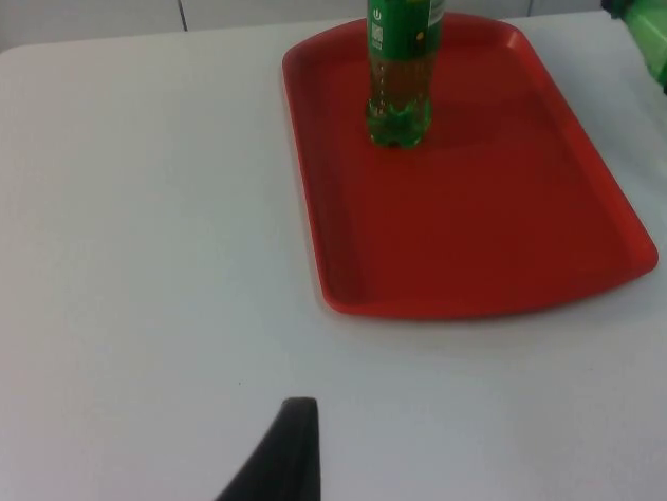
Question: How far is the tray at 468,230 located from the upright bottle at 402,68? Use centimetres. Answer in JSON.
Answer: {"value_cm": 14.1}

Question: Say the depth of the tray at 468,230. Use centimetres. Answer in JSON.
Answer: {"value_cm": 52.2}

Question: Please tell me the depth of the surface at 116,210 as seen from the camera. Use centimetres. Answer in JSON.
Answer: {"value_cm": 54.9}

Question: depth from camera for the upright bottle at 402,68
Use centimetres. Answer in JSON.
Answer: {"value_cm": 52.3}

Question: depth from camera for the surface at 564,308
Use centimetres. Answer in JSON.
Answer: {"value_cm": 47.5}

